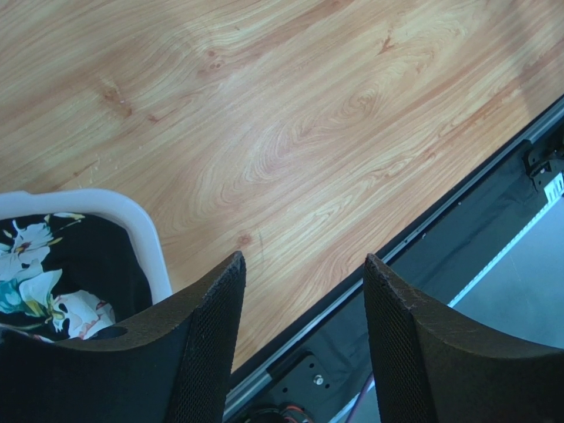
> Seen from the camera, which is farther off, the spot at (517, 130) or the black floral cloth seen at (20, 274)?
The spot at (517, 130)
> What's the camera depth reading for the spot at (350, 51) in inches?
15.7 inches
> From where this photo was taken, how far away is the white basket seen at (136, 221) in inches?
9.5 inches
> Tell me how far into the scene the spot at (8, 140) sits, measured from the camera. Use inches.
11.8 inches
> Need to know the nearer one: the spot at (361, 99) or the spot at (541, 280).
The spot at (361, 99)
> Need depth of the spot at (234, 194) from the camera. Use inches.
14.8 inches
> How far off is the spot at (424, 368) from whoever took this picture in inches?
2.8 inches
